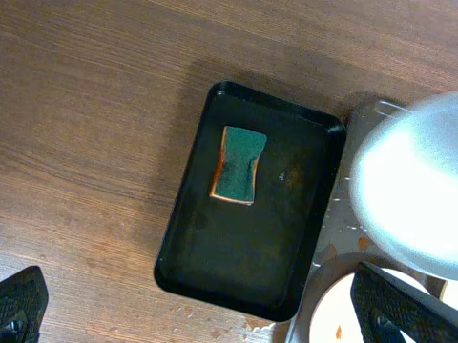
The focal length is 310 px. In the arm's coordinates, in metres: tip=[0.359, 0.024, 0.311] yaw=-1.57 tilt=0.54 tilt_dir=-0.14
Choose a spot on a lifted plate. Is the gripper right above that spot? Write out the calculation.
Lifted plate: at (439, 186)
Where the gripper would land: (180, 214)
Error right in the picture ≈ 0.243 m
Error up in the picture ≈ 0.038 m
Picture right, in the arm's axes = (cos(yaw), sin(yaw)) = (cos(-1.57), sin(-1.57)) = (0.001, -1.000)
Picture up, in the arm's axes = (-sin(yaw), cos(yaw)) = (1.000, 0.001)
Move = error right · picture right + error up · picture up = 0.243 · (0.001, -1.000) + 0.038 · (1.000, 0.001) = (0.038, -0.243) m
Goal = tip + move = (0.359, 0.024) + (0.038, -0.243) = (0.397, -0.219) m
Distance to move = √(0.038² + (-0.243)²) = 0.246 m
Lined up (within 0.02 m)? 0.246 ≥ 0.02, so no
